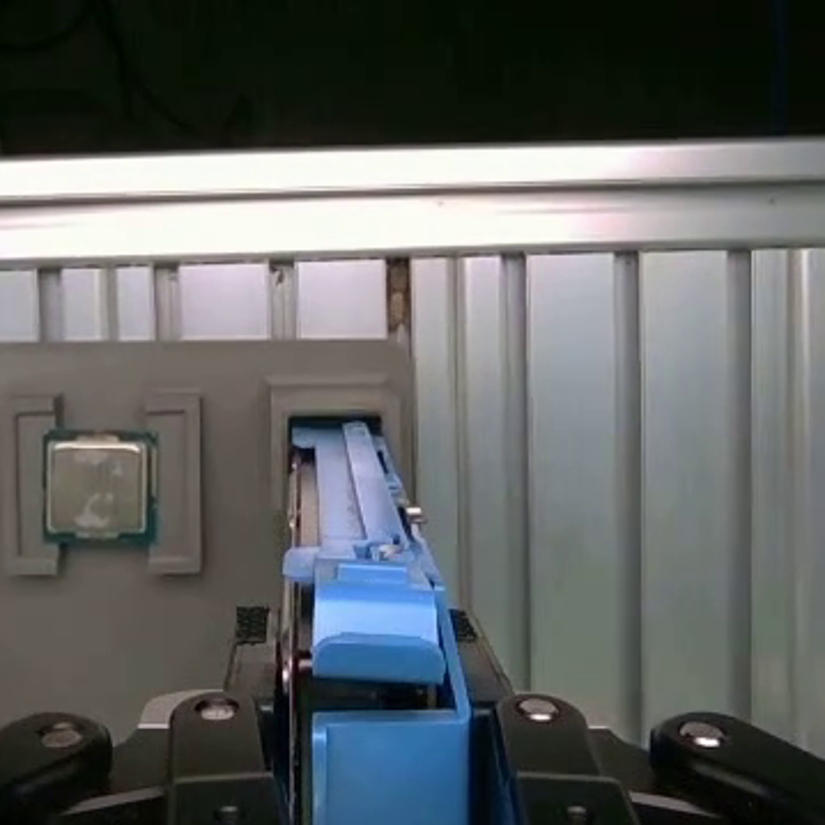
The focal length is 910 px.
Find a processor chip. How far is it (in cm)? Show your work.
Position in the image: (97, 472)
Endpoints: (101, 433), (101, 538)
Apparent size = 538 - 433 = 105 px
Actual size ≈ 3.5 cm
Depth = focal length × actual size / apparent size = 910 × 3.5 / 105 = 30.3 cm
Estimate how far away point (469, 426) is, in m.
0.318
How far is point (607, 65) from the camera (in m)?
1.149
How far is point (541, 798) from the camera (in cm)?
9.3
